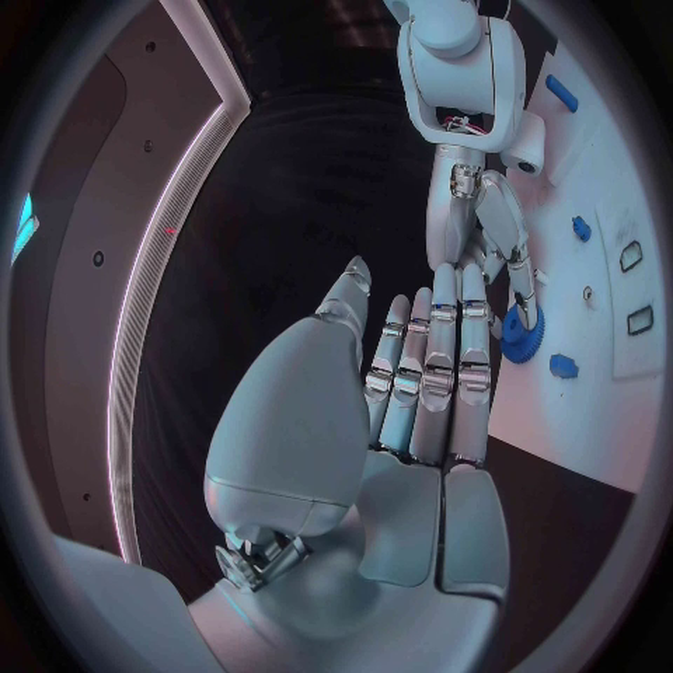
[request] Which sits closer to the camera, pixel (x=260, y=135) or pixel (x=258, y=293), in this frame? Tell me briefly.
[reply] Pixel (x=258, y=293), it seems.
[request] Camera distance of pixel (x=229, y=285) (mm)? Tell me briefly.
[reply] Around 728 millimeters.
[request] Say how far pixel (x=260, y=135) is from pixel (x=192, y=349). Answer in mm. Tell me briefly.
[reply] Roughly 1124 millimeters in a straight line.
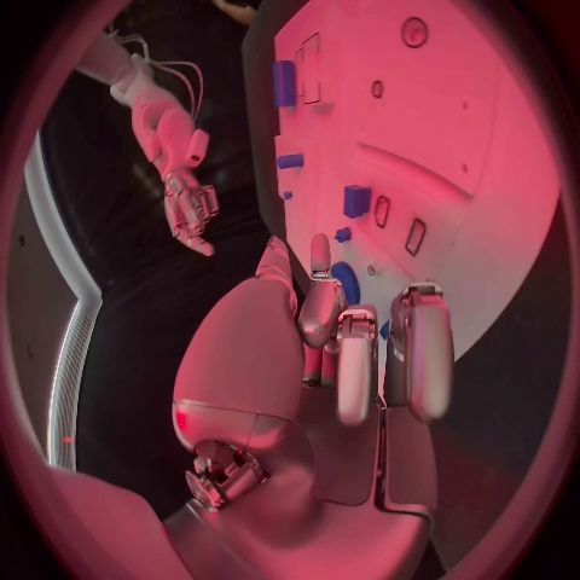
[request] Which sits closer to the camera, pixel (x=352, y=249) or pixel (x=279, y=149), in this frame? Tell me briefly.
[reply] Pixel (x=352, y=249), it seems.
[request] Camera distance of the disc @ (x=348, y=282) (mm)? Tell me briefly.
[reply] Around 209 millimeters.
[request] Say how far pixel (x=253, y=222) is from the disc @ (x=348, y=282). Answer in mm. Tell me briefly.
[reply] Roughly 1204 millimeters in a straight line.
